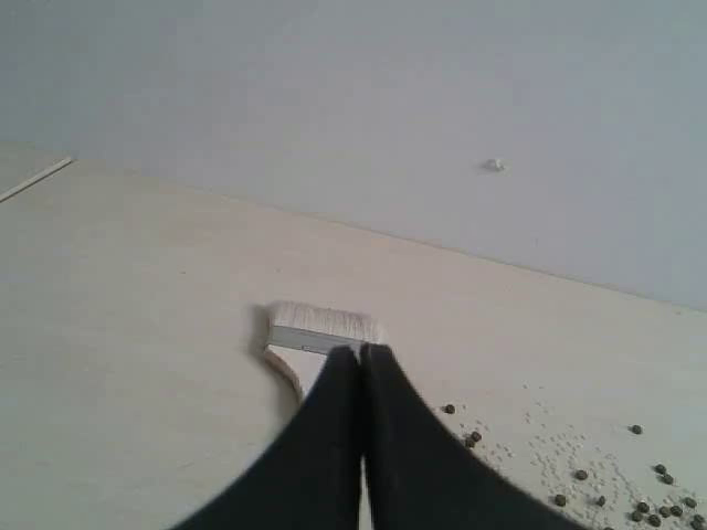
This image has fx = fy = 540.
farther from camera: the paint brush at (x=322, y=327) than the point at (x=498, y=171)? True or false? false
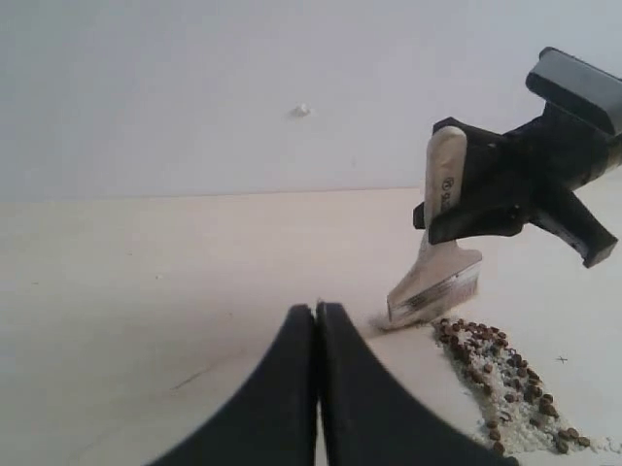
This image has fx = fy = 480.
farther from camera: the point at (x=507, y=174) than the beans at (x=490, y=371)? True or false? false
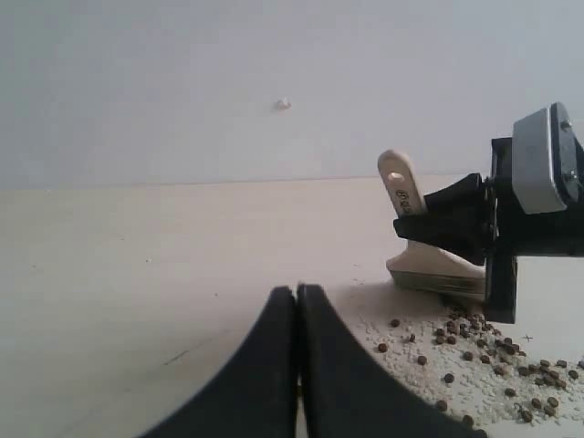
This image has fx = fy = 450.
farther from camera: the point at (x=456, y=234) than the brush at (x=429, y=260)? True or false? false
